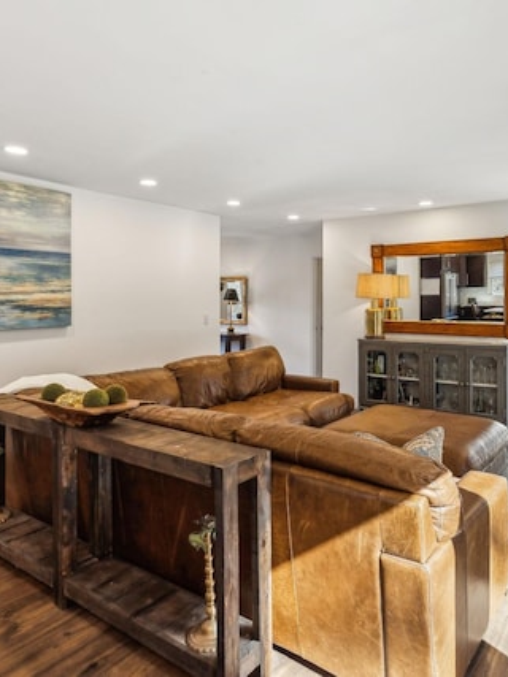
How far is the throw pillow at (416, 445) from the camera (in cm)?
210.0
